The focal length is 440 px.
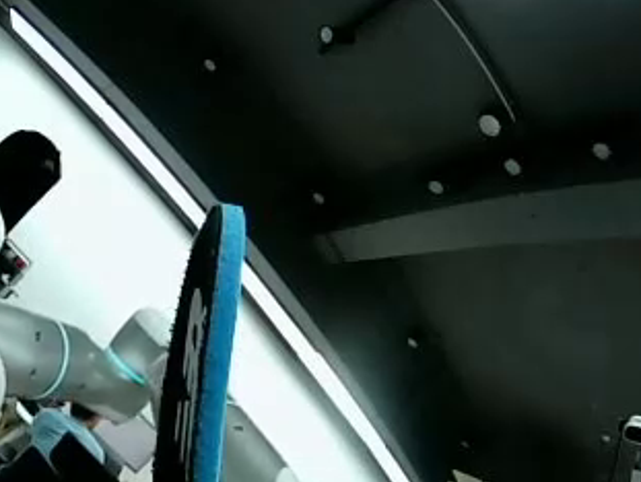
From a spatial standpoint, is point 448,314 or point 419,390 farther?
point 419,390

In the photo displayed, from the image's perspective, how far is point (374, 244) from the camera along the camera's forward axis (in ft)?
9.320

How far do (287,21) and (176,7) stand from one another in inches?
43.58

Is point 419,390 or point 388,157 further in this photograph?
point 419,390

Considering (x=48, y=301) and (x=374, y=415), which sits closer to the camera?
(x=48, y=301)

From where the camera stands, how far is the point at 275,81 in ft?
9.671

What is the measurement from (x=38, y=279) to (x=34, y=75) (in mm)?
1720

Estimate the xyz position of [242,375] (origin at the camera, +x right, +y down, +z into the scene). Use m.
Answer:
(-0.616, 1.078, 3.326)

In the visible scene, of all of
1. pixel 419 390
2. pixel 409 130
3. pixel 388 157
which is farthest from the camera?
pixel 419 390

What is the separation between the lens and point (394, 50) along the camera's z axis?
2.208m

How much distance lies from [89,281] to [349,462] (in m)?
2.900

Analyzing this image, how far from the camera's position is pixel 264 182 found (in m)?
3.326

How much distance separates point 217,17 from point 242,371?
9.051 feet

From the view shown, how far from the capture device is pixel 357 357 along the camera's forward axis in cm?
356.8

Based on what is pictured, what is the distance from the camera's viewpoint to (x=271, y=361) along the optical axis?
3.506 m

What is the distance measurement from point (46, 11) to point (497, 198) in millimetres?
3262

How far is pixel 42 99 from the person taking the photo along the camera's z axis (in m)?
2.804

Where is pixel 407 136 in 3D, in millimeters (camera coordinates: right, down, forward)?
(530, -627, 2522)

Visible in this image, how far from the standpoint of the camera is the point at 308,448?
3.572 metres

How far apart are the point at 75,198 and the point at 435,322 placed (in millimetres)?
2921

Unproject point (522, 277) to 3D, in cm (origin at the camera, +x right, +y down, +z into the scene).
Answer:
(127.3, 14.8, 252.5)

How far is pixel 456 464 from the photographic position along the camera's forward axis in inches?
159.18

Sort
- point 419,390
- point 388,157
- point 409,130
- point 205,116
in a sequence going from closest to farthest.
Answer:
point 409,130 → point 388,157 → point 205,116 → point 419,390
